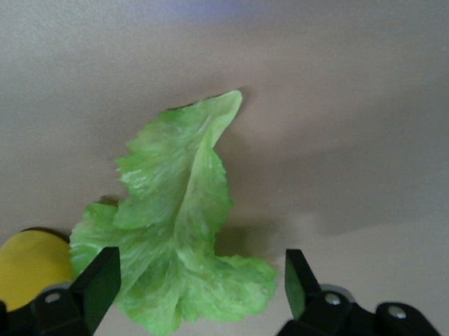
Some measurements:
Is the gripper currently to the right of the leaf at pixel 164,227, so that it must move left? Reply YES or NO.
YES
